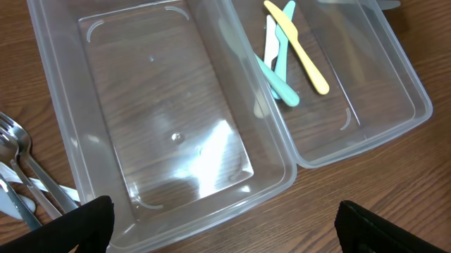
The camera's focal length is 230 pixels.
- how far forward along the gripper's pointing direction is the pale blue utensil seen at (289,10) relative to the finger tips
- 344 mm
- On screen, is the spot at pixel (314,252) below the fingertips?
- yes
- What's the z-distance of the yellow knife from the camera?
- 343 mm
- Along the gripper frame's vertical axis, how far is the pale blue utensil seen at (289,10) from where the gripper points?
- up 81 mm
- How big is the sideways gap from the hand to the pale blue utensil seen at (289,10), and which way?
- right 101 mm
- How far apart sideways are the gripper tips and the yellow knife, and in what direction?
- right 136 mm
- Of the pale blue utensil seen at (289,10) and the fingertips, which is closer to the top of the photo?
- the pale blue utensil seen at (289,10)
